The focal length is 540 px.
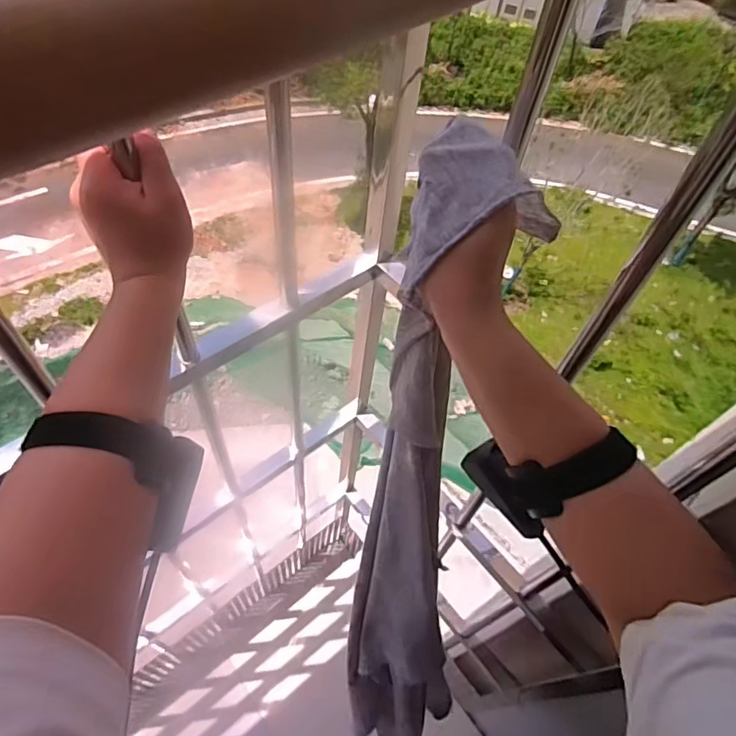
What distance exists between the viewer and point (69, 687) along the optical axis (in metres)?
0.20

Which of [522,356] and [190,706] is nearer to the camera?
[522,356]

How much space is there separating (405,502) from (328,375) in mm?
421

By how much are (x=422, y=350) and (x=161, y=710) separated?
4.384 feet

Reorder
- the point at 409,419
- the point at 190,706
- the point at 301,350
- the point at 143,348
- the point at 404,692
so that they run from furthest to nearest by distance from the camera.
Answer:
the point at 190,706 > the point at 301,350 > the point at 404,692 > the point at 409,419 > the point at 143,348

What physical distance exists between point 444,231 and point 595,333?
0.16 m

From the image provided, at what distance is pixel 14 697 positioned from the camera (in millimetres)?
196

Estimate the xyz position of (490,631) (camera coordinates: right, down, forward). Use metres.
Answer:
(0.238, 0.514, 1.128)

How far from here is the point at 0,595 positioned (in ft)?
0.75

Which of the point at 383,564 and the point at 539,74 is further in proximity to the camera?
the point at 383,564

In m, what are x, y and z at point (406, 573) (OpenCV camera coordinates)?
(0.039, 0.208, 0.577)

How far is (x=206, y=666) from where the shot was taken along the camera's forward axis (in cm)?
135.5

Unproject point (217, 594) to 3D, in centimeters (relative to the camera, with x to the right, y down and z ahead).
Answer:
(-31.2, 46.1, 112.7)

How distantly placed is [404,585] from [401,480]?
13.3 centimetres

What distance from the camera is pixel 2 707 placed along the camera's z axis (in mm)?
193

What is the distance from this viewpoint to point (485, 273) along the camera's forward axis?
1.146 ft

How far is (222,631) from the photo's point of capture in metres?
1.39

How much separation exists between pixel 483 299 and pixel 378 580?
1.304 feet

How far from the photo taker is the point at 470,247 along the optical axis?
33.5 centimetres

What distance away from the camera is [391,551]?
585mm

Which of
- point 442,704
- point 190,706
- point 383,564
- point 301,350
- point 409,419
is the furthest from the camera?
point 190,706

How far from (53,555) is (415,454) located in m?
0.31

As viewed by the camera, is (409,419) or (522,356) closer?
(522,356)
